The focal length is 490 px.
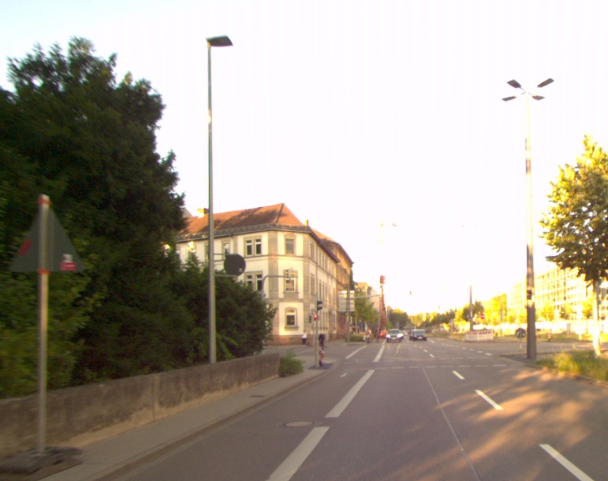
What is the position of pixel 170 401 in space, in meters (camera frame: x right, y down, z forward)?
(-2.32, 2.94, 9.24)

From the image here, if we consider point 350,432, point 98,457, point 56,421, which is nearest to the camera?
point 56,421

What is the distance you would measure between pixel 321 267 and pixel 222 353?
48.7 meters

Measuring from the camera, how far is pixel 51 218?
1021cm

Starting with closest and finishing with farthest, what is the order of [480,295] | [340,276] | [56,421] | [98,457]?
[56,421] < [98,457] < [480,295] < [340,276]

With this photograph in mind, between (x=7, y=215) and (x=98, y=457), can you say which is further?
(x=7, y=215)

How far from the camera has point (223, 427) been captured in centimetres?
884

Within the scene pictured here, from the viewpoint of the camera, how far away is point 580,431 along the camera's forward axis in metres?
6.62

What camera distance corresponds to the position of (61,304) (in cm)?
812

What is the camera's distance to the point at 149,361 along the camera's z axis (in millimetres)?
11183

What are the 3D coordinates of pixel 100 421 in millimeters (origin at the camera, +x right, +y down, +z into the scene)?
(-2745, 2540, 7248)

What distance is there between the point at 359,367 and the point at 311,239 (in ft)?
110

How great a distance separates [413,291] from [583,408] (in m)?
45.5

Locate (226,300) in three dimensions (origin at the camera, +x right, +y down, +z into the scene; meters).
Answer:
(-2.17, 1.86, 15.67)

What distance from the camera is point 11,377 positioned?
6.96 metres

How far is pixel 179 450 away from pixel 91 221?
4.82 m

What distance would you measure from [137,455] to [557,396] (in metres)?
8.75

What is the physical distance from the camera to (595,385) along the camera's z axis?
10783 millimetres

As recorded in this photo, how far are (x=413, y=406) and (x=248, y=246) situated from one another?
151 ft

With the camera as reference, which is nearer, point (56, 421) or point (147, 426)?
point (56, 421)

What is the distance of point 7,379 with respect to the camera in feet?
21.6

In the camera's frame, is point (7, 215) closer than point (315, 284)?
Yes

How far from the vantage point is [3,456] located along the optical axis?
5.64 metres
